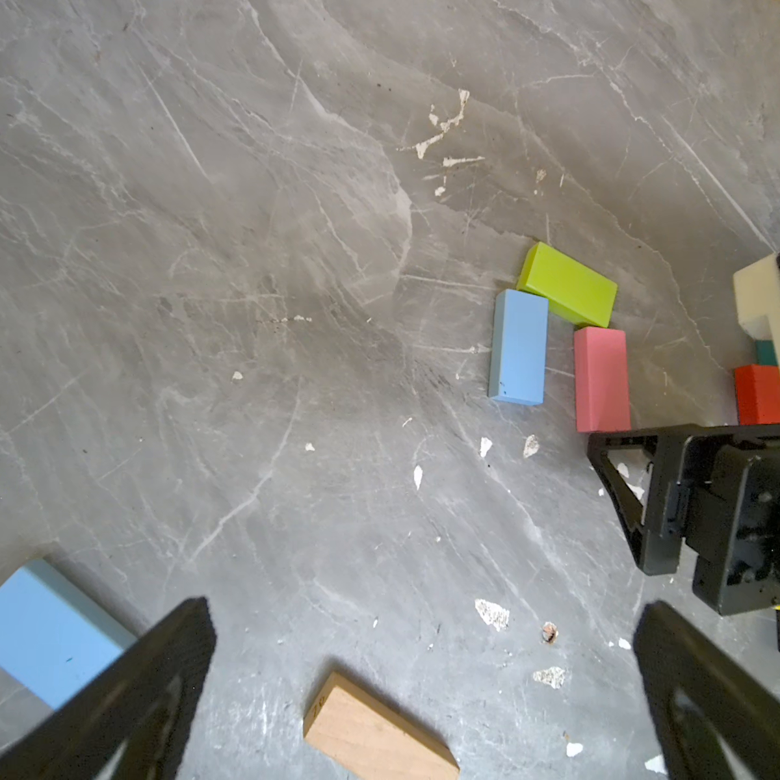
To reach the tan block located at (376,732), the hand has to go left.
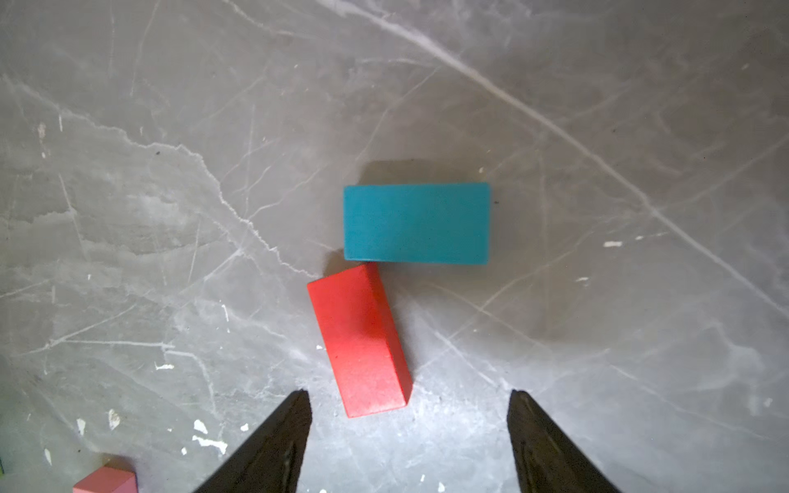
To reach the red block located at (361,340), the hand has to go left.
